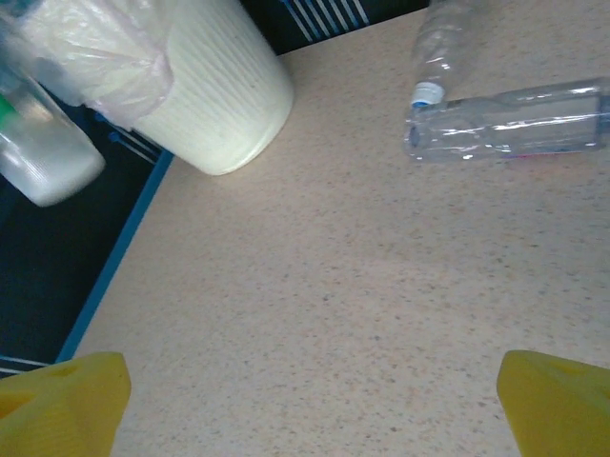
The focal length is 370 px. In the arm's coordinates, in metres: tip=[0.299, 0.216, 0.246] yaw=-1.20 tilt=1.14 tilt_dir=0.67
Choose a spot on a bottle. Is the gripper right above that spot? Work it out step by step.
Bottle: at (558, 118)
Where the gripper would land: (495, 439)
Gap right in the picture ≈ 0.114 m
Gap up in the picture ≈ 0.212 m
Picture right, in the arm's axes = (cos(yaw), sin(yaw)) = (cos(-1.20), sin(-1.20)) = (0.362, -0.932)
Picture up, in the arm's axes = (-sin(yaw), cos(yaw)) = (0.932, 0.362)
Move = gap right * picture right + gap up * picture up = 0.114 * (0.362, -0.932) + 0.212 * (0.932, 0.362) = (0.239, -0.030) m
Target = tip + move = (0.299, 0.216) + (0.239, -0.030) = (0.538, 0.186) m
Distance to move = sqrt(0.239^2 + (-0.030)^2) = 0.241 m
Lined up (within 0.02 m)? 0.241 >= 0.02, so no
